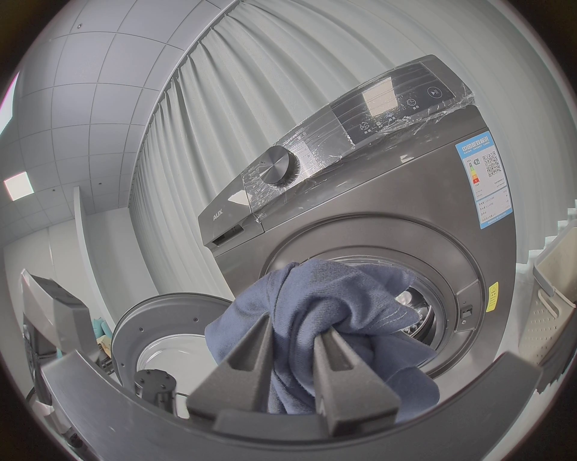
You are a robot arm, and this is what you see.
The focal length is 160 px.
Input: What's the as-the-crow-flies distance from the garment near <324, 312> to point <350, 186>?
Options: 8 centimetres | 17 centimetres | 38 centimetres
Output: 17 centimetres
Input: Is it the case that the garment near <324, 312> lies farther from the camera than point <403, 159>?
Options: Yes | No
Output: No
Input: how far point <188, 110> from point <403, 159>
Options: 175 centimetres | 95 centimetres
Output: 175 centimetres
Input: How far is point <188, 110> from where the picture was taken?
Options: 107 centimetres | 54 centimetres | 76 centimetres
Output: 107 centimetres
